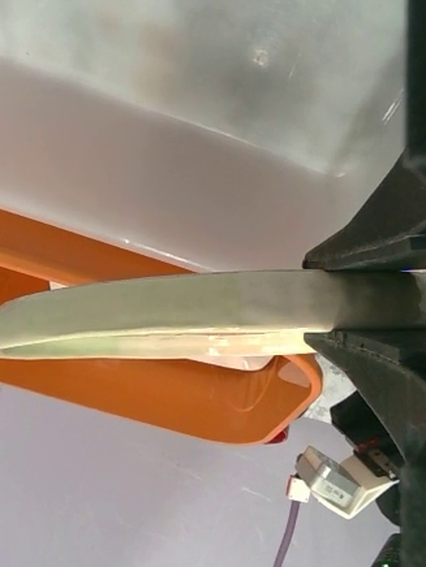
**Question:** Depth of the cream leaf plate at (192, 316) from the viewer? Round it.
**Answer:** 11cm

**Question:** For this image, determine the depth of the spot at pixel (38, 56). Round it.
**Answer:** 42cm

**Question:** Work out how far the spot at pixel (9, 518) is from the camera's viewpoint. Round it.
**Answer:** 80cm

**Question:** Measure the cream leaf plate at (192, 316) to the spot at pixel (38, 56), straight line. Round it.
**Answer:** 39cm

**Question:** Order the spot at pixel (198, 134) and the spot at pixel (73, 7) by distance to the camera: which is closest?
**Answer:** The spot at pixel (73, 7)

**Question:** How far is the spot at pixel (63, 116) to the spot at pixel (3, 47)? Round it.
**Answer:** 7cm

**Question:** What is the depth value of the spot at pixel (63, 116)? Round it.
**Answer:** 43cm

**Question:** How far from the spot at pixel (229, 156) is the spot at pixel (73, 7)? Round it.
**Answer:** 16cm

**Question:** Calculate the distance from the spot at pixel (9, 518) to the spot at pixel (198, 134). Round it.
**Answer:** 68cm

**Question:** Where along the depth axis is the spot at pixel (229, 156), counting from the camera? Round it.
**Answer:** 44cm

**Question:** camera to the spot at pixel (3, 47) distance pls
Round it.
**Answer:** 42cm

